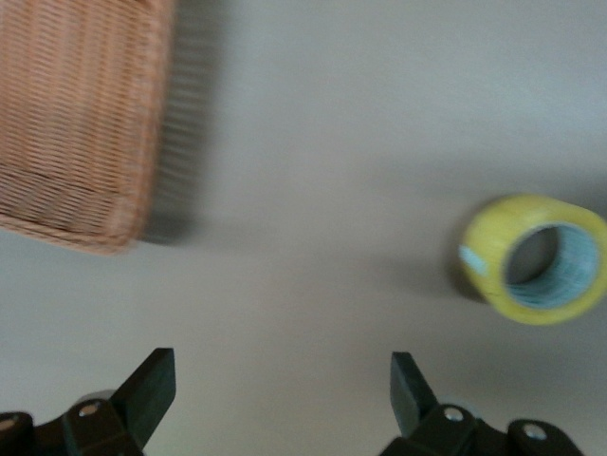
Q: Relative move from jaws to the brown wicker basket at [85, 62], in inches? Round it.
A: left: 7 in, then up: 8 in, then forward: 7 in
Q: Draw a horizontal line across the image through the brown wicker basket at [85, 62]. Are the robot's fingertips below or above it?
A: below
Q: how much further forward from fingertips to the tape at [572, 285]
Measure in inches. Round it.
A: 6 in
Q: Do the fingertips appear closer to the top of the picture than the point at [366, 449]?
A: yes
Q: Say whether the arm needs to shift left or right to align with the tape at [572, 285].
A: right
